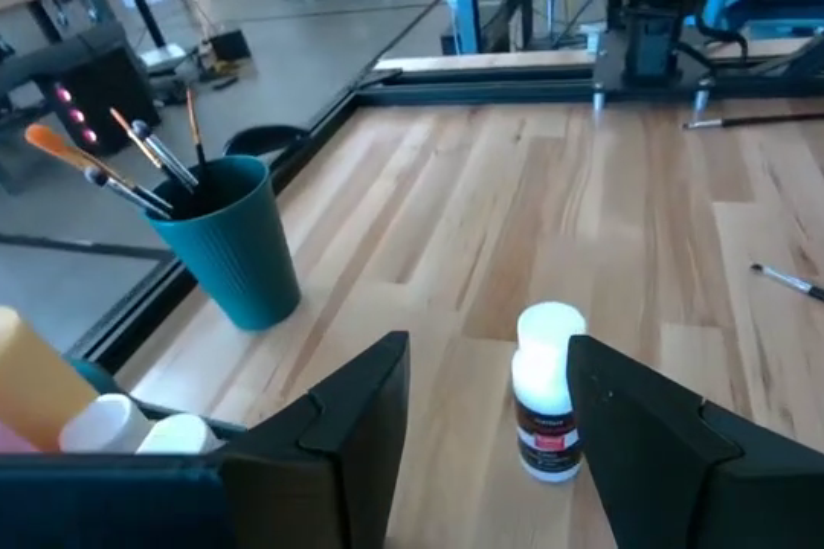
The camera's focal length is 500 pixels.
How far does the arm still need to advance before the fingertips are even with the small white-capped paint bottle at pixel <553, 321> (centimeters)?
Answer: 8.4cm
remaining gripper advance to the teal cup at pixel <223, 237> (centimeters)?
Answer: 19.3cm
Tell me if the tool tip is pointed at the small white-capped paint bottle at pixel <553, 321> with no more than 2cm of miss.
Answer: No
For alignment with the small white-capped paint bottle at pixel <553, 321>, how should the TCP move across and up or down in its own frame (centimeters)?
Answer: Right by 3.3cm; down by 2.9cm
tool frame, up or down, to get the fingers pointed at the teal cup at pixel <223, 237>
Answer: Down
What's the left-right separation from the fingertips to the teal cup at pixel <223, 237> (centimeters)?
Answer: Left by 14.6cm
